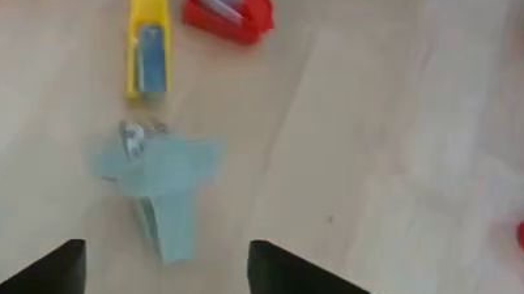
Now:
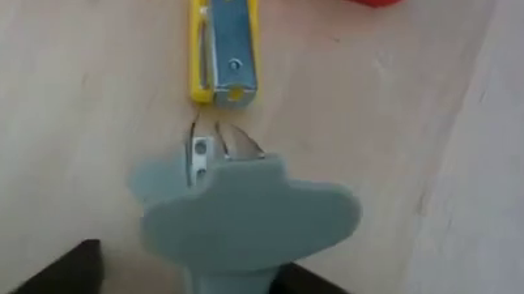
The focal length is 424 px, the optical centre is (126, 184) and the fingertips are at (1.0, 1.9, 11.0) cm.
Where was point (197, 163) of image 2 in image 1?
[131, 144]
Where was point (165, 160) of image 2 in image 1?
[107, 136]
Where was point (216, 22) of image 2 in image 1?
[144, 49]
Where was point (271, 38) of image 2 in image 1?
[177, 60]
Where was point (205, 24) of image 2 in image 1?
[137, 49]
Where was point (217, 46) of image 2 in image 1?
[144, 64]
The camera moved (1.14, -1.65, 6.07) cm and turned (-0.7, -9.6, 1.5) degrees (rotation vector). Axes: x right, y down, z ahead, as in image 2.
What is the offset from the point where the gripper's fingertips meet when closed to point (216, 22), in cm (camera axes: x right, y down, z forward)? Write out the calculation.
Match in image 1: (144, 49)
Lens distortion: small
Corrected for the turn = (144, 49) rotated by (0.7, 9.6, -1.5) degrees = (213, 39)
Parallax in y = 39 − 22 = 17 px
Pixels from centre = 39 − 184 = -145 px
Depth = (focal length × move down − pixels from centre × move ahead) ÷ parallax = (424 × (-1.65) − (-145) × 6.07) ÷ 17 = (-699.6 − (-880.15)) ÷ 17 = 180.55 ÷ 17 = 10.6 cm
Right of the camera = (x − centre x) × depth ÷ focal length = (216 − 126) × 10.6 ÷ 424 = 2.2 cm
Down from the camera = (y − centre y) × depth ÷ focal length = (22 − 184) × 10.6 ÷ 424 = -4.0 cm
Offset = (right, down, depth) − fingertips = (2.2, -4.0, 10.6) − (1.0, 1.9, 11.0) = (1.2, -5.9, -0.4) cm
Is that point where the fingertips would close? no
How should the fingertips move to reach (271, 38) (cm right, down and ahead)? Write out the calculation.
Match in image 1: (177, 60)
Lens distortion: small
Corrected for the turn = (177, 60) rotated by (0.7, 9.6, -1.5) degrees = (248, 48)
Parallax in x = 248 − 271 = -23 px
Pixels from centre = 248 − 126 = 122 px
Depth = (focal length × move right − pixels from centre × move ahead) ÷ parallax = (424 × 1.14 − 122 × 6.07) ÷ (-23) = (483.36 − 740.54) ÷ (-23) = -257.18 ÷ (-23) = 11.2 cm
Right of the camera = (x − centre x) × depth ÷ focal length = (271 − 126) × 11.2 ÷ 424 = 3.8 cm
Down from the camera = (y − centre y) × depth ÷ focal length = (38 − 184) × 11.2 ÷ 424 = -3.9 cm
Offset = (right, down, depth) − fingertips = (3.8, -3.9, 11.2) − (1.0, 1.9, 11.0) = (2.8, -5.8, 0.2) cm
Is that point where the fingertips would close? no
